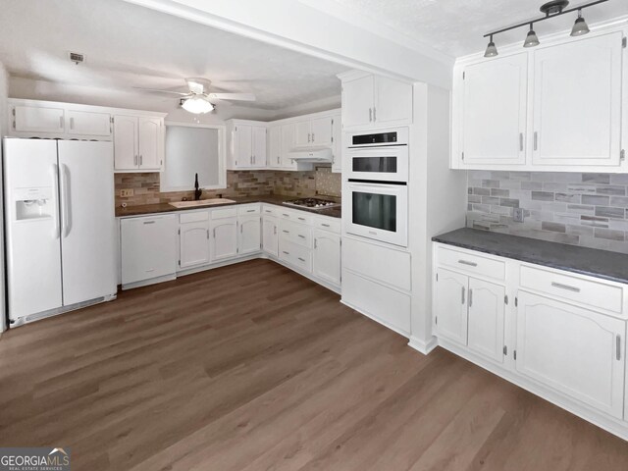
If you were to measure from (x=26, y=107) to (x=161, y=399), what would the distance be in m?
3.53

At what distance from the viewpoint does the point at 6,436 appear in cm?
195

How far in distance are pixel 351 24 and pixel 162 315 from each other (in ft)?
10.5

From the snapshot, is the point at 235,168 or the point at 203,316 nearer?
the point at 203,316

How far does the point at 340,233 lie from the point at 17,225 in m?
3.19

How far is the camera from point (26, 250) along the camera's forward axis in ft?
10.7

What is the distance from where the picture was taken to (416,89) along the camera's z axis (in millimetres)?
2707

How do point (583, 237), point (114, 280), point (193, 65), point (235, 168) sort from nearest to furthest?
point (583, 237), point (193, 65), point (114, 280), point (235, 168)

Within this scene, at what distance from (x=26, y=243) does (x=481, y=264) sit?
4.09 metres

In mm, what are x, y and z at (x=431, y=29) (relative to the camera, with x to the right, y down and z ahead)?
(778, -1364, 2246)

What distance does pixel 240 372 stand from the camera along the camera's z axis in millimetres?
2596

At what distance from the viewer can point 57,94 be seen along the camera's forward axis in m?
4.09

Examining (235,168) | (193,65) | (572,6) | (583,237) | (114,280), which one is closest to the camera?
(572,6)

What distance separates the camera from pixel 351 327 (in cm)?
329

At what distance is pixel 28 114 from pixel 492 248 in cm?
478

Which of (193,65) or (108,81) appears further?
(108,81)

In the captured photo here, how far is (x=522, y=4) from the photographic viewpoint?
1.91 meters

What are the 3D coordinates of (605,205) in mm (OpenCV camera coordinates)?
(2095, -215, 2430)

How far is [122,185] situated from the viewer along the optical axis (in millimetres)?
4641

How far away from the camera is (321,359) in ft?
9.05

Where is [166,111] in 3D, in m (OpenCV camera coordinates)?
(-2.15, -1.81, 4.93)

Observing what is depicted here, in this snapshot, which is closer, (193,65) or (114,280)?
(193,65)

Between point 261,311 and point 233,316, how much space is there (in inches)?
12.0
